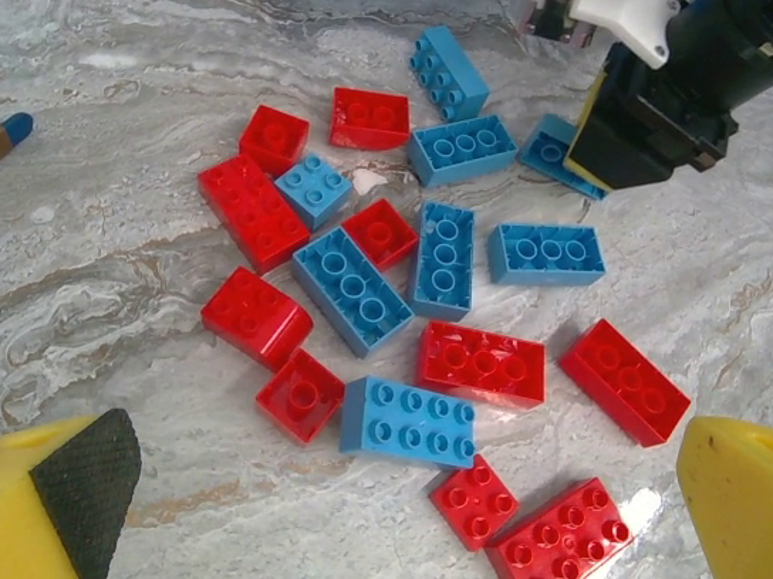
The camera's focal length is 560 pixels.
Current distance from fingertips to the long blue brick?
Around 0.166 metres
